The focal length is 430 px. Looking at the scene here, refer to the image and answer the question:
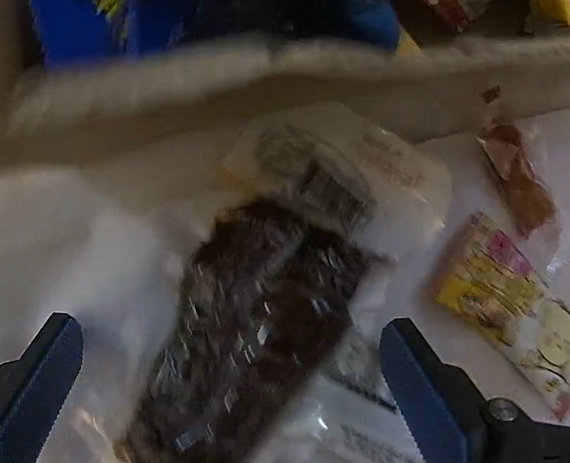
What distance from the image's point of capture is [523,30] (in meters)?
0.137

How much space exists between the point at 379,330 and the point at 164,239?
0.225ft

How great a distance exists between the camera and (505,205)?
0.457 feet

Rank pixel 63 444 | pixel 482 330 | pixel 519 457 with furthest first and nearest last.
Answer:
pixel 482 330 → pixel 63 444 → pixel 519 457

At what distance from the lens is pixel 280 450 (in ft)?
0.371

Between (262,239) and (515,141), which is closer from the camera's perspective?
(262,239)

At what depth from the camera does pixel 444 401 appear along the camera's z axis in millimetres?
78

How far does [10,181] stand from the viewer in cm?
9.9

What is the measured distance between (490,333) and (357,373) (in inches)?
2.04

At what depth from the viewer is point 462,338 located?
0.130m

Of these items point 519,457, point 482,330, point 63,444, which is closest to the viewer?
point 519,457

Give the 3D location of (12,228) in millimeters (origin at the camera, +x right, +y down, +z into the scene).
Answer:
(-73, 0, 98)

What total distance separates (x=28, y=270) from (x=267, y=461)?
0.284 ft

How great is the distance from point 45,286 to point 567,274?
18.5 centimetres

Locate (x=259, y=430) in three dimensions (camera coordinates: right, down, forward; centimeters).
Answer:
(-0.6, 5.3, 10.4)

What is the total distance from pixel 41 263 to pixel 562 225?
0.184 metres

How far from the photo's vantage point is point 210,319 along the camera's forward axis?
10.8 centimetres

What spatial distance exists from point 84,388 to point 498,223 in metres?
0.142

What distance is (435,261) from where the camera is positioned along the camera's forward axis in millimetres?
130

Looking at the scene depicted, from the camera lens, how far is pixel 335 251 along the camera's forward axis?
118 mm

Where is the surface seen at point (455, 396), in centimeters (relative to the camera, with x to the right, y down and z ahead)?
(3.6, 3.4, 7.8)

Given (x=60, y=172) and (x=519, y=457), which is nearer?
(x=519, y=457)
